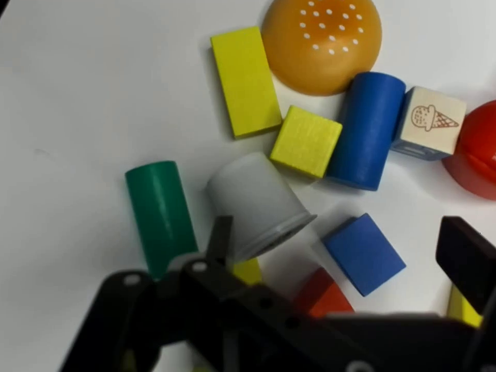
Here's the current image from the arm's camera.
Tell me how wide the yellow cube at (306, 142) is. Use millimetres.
32

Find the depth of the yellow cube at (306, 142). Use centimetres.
21.2

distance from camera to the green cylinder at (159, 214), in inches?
7.8

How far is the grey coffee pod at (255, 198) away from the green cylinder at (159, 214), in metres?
0.053

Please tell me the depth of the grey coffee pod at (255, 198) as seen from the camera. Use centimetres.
18.5

